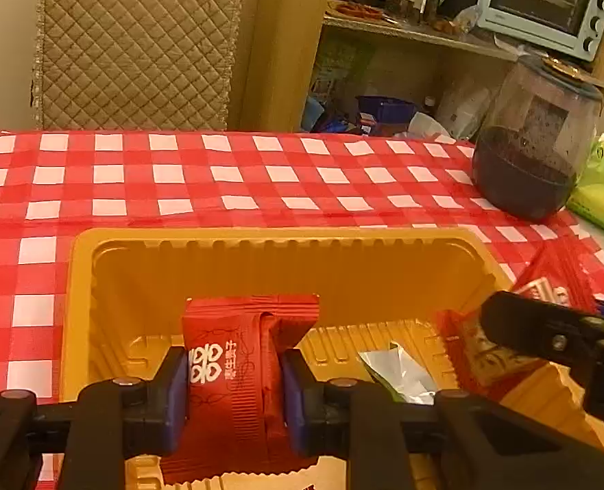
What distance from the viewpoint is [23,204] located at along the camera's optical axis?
0.370 meters

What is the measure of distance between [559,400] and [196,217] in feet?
0.972

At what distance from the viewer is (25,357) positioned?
0.265 m

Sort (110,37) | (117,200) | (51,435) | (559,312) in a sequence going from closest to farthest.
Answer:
(51,435) → (559,312) → (117,200) → (110,37)

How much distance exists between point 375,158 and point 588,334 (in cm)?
44.2

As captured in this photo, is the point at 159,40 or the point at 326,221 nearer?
the point at 326,221

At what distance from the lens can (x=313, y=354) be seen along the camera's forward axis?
1.055 ft

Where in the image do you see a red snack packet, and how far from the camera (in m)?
(243, 384), 0.135 m

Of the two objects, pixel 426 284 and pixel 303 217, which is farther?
pixel 303 217

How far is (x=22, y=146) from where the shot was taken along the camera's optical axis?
1.417ft

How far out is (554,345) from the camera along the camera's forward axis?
147 millimetres

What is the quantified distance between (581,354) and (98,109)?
1.048 m

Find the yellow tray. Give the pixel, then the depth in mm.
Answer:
(285, 243), 307 mm

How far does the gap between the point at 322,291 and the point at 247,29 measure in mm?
1064

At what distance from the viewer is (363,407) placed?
9.5 cm

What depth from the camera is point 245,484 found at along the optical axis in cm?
24.3

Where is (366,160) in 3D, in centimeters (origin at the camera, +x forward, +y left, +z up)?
(55.0, -7.1, 9.1)

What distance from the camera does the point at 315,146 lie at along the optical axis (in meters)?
0.549

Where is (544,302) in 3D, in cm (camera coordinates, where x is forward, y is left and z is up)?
(16.0, -8.3, -1.9)

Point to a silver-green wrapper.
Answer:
(397, 374)
